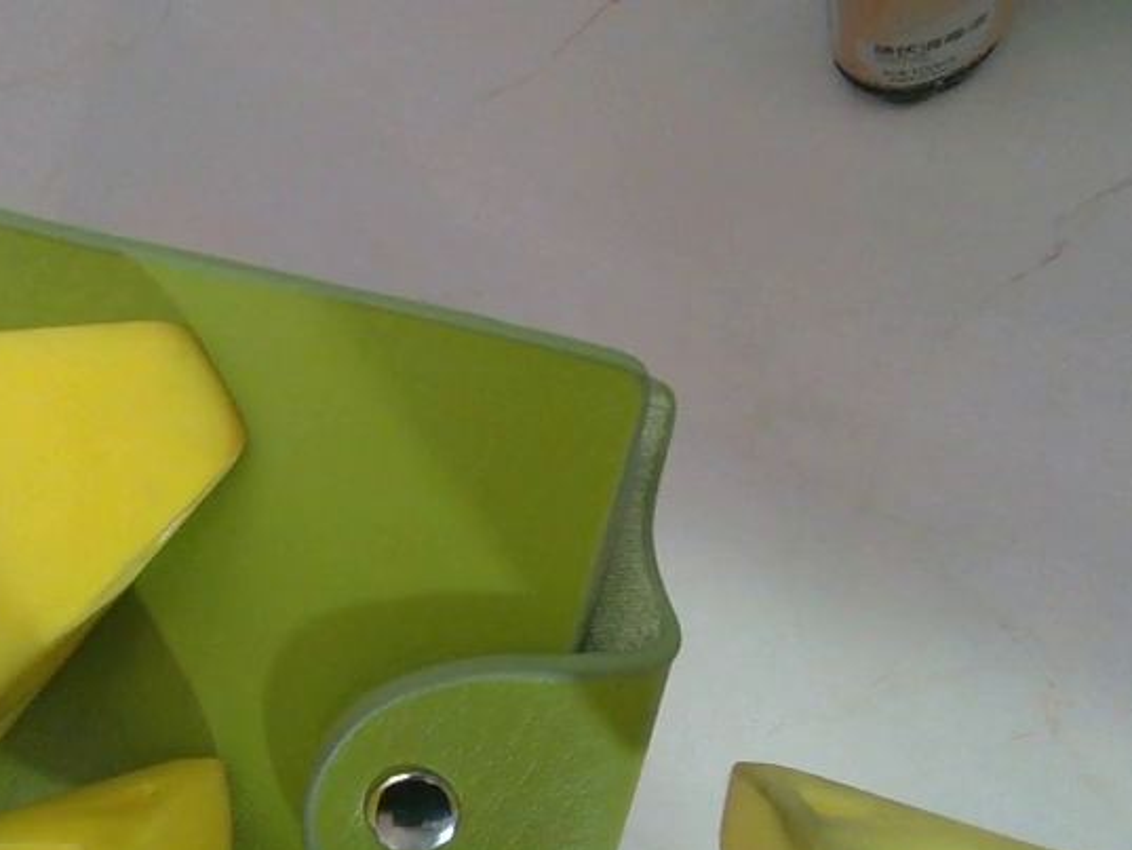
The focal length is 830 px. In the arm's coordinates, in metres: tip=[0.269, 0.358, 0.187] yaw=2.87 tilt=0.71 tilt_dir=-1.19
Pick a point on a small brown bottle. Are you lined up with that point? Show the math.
Small brown bottle: at (905, 51)
Spot straight below the gripper: (480, 802)
Error right in the image ≈ 0.048 m
Error up in the image ≈ 0.157 m
Image right, in the arm's axes = (cos(yaw), sin(yaw)) = (cos(2.87), sin(2.87)) = (-0.963, 0.268)
Image up, in the arm's axes = (-sin(yaw), cos(yaw)) = (-0.268, -0.963)
Move = error right × image right + error up × image up = 0.048 × (-0.963, 0.268) + 0.157 × (-0.268, -0.963) = (-0.088, -0.138) m
New position = tip + move = (0.269, 0.358) + (-0.088, -0.138) = (0.181, 0.220) m
Length of the move = √((-0.088)² + (-0.138)²) = 0.164 m
Lined up (within 0.02 m)? 0.164 ≥ 0.02, so no
